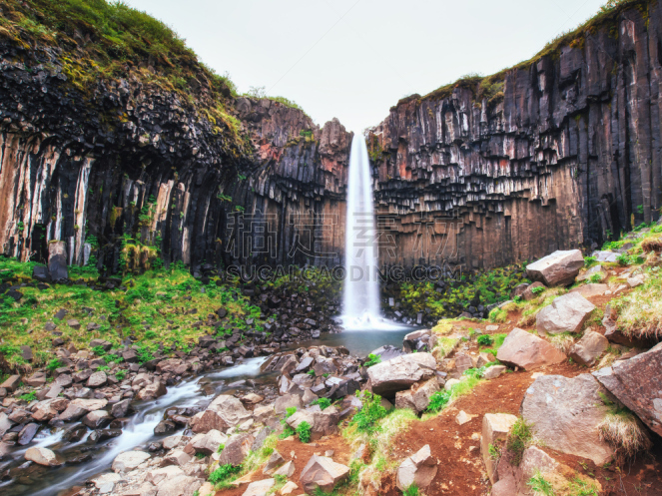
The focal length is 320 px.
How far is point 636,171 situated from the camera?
13.2 metres

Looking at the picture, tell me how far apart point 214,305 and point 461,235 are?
58.1 feet

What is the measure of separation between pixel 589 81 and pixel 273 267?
2120cm

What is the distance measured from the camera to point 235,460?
5286 millimetres

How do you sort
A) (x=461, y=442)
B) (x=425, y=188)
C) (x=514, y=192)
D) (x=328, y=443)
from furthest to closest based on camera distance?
(x=425, y=188) > (x=514, y=192) > (x=328, y=443) > (x=461, y=442)

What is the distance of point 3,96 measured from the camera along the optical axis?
38.6ft

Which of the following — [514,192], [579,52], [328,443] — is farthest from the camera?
[514,192]

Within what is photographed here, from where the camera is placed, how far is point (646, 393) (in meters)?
2.49

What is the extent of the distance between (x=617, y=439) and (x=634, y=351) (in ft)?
4.47

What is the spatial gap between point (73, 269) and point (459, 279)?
22228 mm

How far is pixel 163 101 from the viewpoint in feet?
52.1

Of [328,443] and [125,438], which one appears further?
[125,438]

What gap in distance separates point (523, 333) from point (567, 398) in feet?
6.30

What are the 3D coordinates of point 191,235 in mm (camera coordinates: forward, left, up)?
(19170, 8261, 787)

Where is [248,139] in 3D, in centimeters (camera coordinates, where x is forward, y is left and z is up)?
(2123, 544, 726)

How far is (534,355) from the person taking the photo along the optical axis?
14.8ft

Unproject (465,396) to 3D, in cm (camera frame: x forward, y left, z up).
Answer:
(429, -188, -206)

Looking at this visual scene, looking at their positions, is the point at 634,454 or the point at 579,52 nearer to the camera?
the point at 634,454

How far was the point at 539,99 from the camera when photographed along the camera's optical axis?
17905 millimetres

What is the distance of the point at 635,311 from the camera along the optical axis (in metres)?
3.41

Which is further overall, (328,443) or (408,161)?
(408,161)

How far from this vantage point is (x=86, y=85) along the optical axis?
1345 centimetres

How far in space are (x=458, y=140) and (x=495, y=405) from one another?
2076 centimetres
